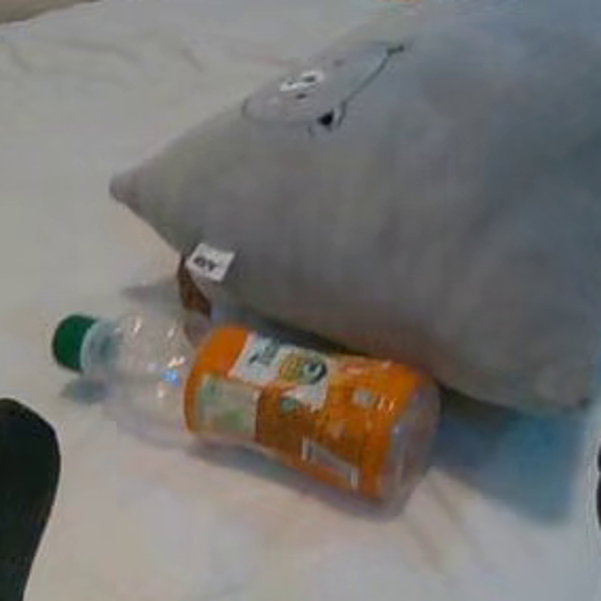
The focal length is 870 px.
Q1. ok so the small tag at column 206, row 261 and the bottle at column 352, row 420, which one is further away from the camera in this shot
A1. The small tag.

Q2. I'd like to know the width of the bottle at column 352, row 420. I need it in centimeters.
A2. 5 cm.

